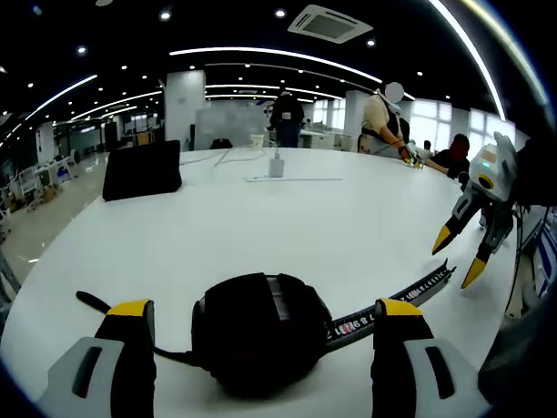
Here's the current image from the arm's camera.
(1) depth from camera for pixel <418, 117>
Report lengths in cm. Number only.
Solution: 409.3
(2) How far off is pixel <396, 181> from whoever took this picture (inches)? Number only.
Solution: 26.1
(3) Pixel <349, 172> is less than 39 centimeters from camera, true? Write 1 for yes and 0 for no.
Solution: 0
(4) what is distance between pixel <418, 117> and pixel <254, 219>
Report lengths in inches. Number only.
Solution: 246.5
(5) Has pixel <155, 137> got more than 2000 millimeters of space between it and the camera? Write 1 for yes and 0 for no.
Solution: 1
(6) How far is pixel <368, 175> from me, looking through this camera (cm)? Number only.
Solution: 69.7
